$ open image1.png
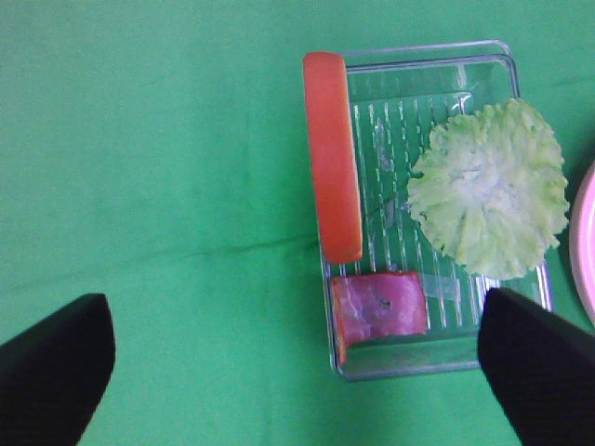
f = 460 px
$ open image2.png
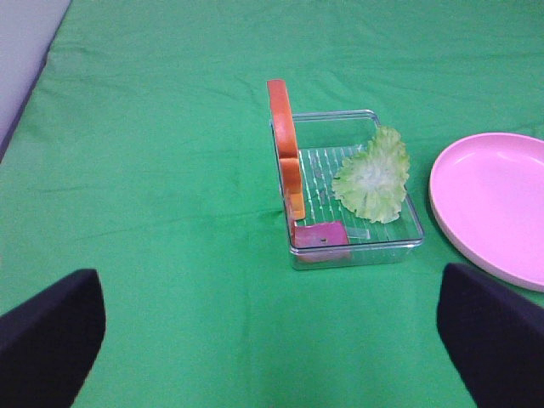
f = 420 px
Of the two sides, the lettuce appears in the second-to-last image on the right.
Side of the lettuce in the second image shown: right.
